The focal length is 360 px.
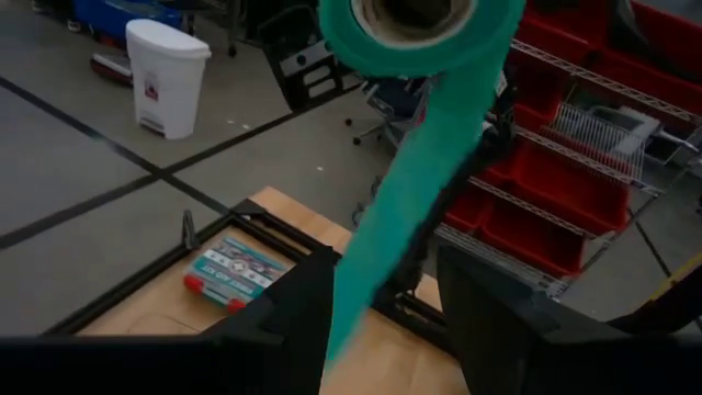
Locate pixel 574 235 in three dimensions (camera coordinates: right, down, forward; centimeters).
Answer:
(126.9, 19.9, 202.3)

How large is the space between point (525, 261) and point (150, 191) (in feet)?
6.908

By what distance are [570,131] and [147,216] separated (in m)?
2.256

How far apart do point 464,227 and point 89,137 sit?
2232 millimetres

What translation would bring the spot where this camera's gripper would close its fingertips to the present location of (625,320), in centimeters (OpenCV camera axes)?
(40.8, 16.5, 42.9)

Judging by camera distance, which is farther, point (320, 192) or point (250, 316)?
point (320, 192)

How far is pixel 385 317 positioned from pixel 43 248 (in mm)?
1473

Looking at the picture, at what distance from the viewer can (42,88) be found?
2.277 meters

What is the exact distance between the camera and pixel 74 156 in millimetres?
1878

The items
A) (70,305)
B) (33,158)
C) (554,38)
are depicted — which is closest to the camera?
(70,305)

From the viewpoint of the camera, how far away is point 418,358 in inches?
25.80

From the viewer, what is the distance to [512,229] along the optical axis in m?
2.049

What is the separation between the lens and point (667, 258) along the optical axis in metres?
3.429

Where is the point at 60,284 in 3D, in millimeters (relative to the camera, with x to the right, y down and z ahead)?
(-1089, 313, 1308)

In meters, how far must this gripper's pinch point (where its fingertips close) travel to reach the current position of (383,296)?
0.626

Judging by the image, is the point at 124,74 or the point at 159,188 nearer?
the point at 159,188

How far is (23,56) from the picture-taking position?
250.9 cm

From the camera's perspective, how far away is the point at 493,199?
2076mm

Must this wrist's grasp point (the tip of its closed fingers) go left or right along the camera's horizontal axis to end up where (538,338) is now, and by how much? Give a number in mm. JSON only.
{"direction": "right", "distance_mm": 20}

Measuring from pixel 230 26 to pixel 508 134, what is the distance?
4.075 meters

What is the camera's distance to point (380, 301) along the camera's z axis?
0.714 meters

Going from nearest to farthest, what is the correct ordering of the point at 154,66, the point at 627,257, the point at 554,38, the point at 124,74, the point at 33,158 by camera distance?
the point at 554,38 < the point at 33,158 < the point at 154,66 < the point at 124,74 < the point at 627,257

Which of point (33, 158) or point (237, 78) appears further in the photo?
point (237, 78)

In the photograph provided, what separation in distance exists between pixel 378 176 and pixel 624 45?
1.702 m

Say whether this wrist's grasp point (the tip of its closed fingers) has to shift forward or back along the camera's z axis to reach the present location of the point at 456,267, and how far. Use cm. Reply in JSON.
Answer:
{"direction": "back", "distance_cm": 2.1}

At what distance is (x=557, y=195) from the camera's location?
191.0cm

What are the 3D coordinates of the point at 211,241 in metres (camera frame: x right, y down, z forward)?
(-0.280, 0.082, 0.699)
